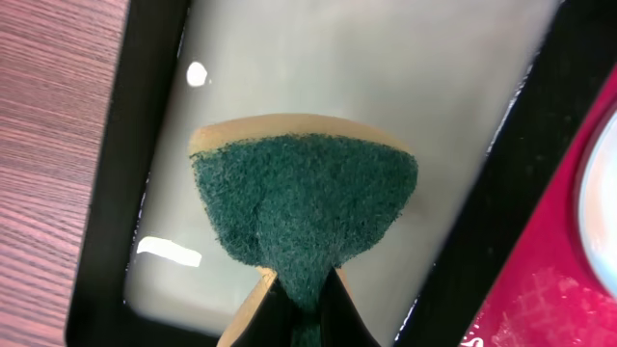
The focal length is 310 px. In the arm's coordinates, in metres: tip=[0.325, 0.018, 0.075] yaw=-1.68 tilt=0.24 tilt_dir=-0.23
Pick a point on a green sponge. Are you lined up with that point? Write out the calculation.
Green sponge: pixel (304, 208)
Going straight down, the gripper lands at: (305, 285)
Gap right in the image ≈ -0.001 m
Gap up in the image ≈ 0.026 m
Image right, in the arm's axes = (cos(yaw), sin(yaw)) = (cos(-1.68), sin(-1.68)) = (-0.109, -0.994)
Image up, in the arm's axes = (-sin(yaw), cos(yaw)) = (0.994, -0.109)
Move = gap right × image right + gap up × image up = -0.001 × (-0.109, -0.994) + 0.026 × (0.994, -0.109) = (0.026, -0.002) m
New position = tip + move = (0.325, 0.018) + (0.026, -0.002) = (0.351, 0.016) m
Length of the move = √(0.026² + (-0.002)²) = 0.026 m
Lined up (within 0.02 m)? 0.026 ≥ 0.02, so no
